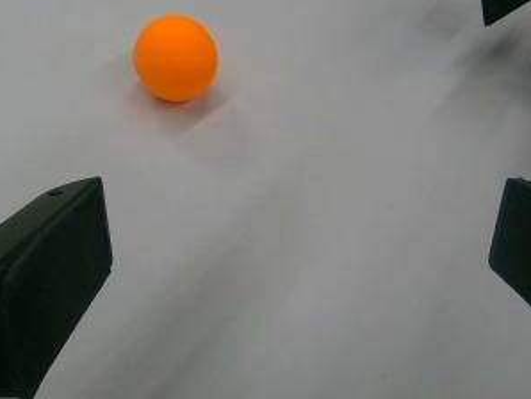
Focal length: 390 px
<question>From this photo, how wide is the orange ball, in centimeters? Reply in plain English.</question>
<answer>3.8cm</answer>
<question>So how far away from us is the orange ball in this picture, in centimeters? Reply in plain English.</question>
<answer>Roughly 17.6cm.</answer>
